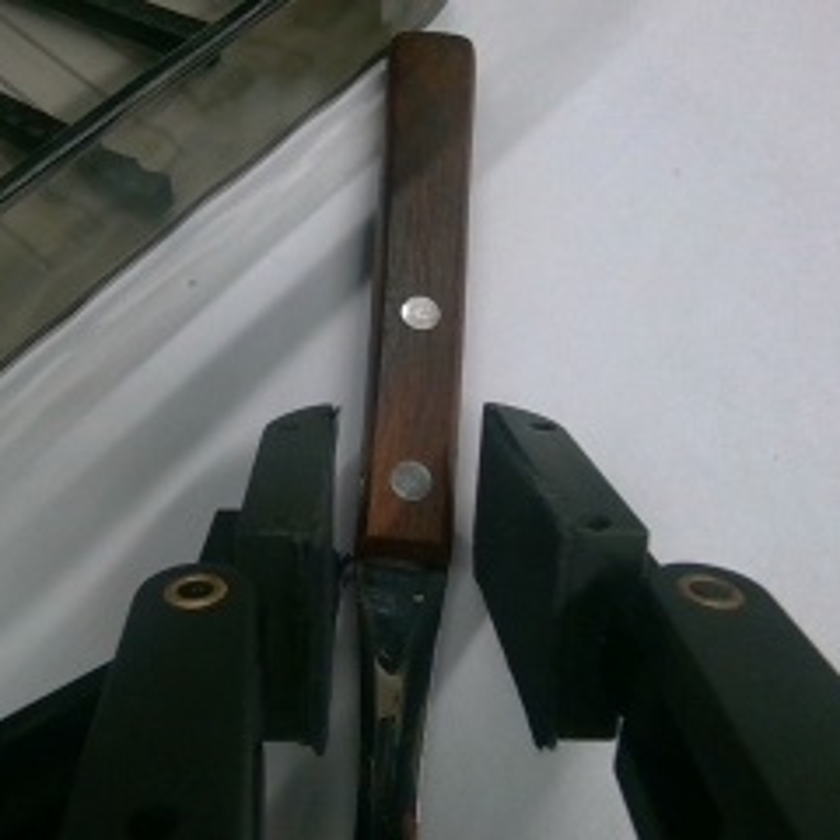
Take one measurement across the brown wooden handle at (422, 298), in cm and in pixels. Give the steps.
Real size ≈ 1.2 cm
Edge pixels: (376, 295), (464, 301)
Apparent size = sqrt((464 - 376)^2 + (301 - 295)^2) = 88 px
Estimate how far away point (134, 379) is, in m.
0.12
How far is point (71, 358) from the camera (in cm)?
12.4
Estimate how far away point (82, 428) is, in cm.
12.0
